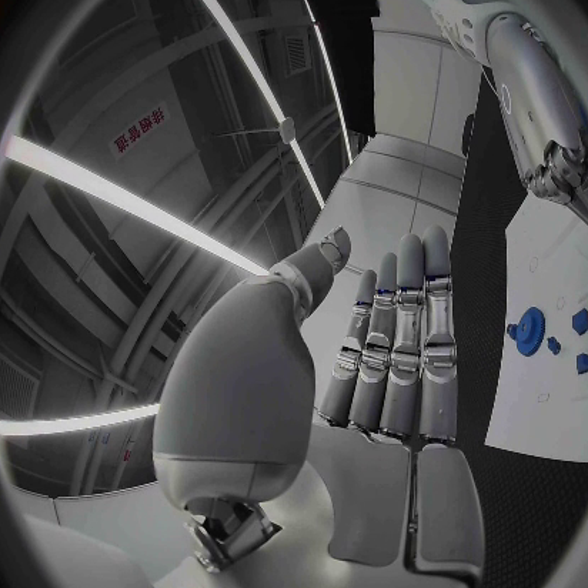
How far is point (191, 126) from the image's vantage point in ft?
5.959

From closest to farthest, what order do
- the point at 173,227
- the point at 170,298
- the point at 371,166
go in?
1. the point at 173,227
2. the point at 170,298
3. the point at 371,166

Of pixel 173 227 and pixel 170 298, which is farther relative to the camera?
pixel 170 298

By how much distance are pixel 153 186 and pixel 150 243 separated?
0.445 meters

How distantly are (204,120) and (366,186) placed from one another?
206.0 centimetres

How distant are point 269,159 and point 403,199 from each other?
1652 mm

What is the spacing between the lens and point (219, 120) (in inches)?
81.58

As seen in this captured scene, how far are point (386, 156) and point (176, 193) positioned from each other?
2848 millimetres

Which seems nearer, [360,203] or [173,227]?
[173,227]

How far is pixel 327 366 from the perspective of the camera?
1132 millimetres

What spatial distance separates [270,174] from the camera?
7.658 ft

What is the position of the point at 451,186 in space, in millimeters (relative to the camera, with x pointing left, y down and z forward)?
(-2127, -1250, 2002)

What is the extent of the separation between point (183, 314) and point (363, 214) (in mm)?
2129

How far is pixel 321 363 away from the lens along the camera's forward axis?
1.155 metres

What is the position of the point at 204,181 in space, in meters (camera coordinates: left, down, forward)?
(1.013, -1.020, 1.976)

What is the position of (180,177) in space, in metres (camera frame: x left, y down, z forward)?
(1.190, -0.983, 1.743)

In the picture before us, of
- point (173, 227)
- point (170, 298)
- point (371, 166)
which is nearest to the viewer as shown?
point (173, 227)

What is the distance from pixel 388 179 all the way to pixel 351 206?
77.1cm

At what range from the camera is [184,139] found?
1655mm

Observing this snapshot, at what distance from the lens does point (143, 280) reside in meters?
1.638

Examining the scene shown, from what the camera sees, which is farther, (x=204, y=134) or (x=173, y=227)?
(x=204, y=134)

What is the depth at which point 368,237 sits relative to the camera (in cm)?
166.9

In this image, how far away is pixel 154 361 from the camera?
1.802 meters
